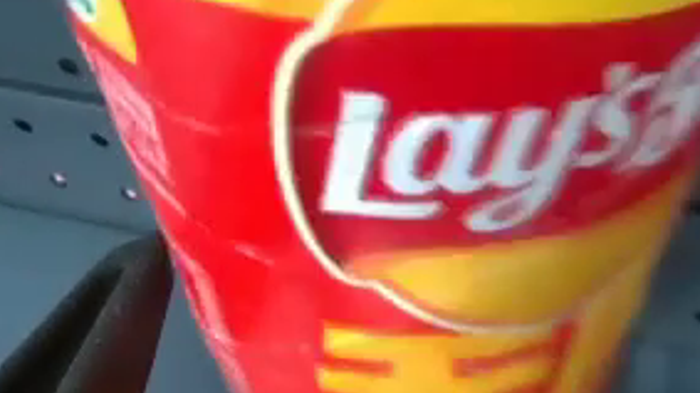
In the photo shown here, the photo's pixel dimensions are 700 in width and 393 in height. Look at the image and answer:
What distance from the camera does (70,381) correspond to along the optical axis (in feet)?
0.30

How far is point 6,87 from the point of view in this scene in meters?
0.24

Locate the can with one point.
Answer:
[458, 216]

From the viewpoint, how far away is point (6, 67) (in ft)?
0.78

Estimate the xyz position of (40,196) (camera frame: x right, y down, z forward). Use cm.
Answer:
(-10.6, 0.1, 29.3)

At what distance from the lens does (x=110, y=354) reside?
98 millimetres

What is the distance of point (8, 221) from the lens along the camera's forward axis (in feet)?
1.01

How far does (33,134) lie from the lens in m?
0.26

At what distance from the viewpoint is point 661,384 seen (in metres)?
0.23

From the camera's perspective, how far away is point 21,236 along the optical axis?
30.5cm
